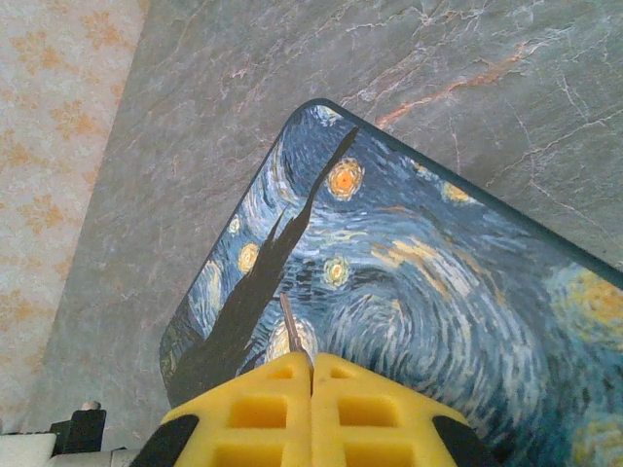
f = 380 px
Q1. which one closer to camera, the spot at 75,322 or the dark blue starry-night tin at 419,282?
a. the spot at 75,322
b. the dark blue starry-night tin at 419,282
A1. b

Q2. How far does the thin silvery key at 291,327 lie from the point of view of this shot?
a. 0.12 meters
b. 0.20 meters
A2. a

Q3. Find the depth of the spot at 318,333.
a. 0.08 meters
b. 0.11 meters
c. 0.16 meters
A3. b

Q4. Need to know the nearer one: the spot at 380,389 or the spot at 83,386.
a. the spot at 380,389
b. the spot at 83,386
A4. a

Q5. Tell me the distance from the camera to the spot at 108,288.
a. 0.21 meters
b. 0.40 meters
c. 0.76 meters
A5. b

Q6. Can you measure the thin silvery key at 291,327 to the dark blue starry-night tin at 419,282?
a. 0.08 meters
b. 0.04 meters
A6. b

